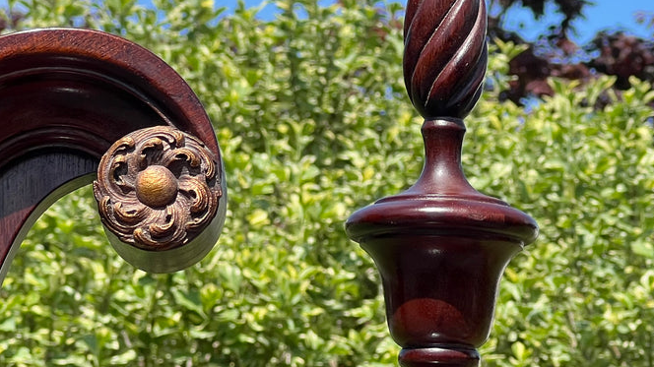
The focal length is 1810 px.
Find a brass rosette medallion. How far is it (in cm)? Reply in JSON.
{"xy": [161, 197], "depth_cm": 59.5}
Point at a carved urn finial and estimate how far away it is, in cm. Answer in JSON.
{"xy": [443, 215], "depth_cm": 60.1}
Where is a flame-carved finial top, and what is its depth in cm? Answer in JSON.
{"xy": [445, 28], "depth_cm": 61.5}
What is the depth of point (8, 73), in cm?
60.1
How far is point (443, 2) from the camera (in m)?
0.61
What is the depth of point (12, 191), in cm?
61.9
